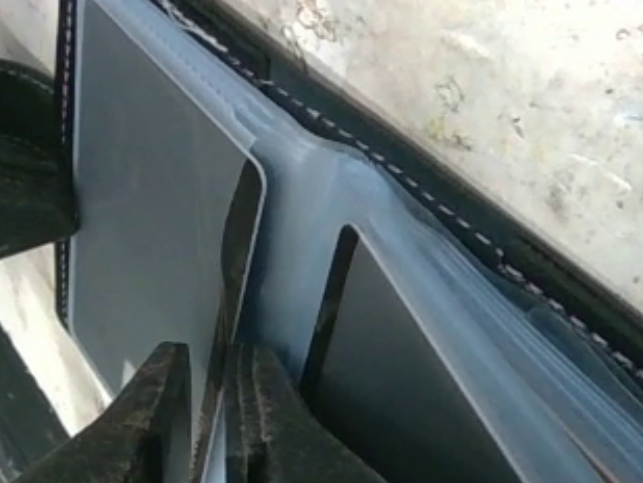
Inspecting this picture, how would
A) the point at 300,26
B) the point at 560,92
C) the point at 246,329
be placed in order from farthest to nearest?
1. the point at 246,329
2. the point at 300,26
3. the point at 560,92

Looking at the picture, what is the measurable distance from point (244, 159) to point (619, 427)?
6.4cm

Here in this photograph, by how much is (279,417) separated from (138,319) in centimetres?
7.6

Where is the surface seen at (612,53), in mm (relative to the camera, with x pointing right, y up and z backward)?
(29, 19, -92)

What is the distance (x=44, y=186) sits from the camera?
6.92 inches

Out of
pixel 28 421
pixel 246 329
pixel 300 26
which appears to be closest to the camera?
pixel 300 26

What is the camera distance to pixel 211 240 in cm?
14.7

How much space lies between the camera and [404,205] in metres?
0.11

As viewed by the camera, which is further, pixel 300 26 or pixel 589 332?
pixel 300 26

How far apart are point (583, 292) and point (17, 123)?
129 millimetres

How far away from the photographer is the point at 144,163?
6.16 inches

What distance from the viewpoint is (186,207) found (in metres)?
0.15

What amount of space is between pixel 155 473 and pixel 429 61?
0.188ft

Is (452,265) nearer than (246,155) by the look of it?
Yes

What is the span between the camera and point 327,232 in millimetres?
123

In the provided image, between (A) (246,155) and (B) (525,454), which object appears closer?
(B) (525,454)

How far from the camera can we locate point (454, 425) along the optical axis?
0.11 metres

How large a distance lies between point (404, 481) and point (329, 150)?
0.05m

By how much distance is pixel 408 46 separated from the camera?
11.1cm

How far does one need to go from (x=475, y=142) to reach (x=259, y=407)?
0.135 feet

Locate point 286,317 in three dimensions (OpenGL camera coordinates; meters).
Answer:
(-0.006, -0.011, -0.136)

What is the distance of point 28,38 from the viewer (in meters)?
0.19

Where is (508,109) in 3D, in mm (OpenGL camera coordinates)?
(21, 15, -103)
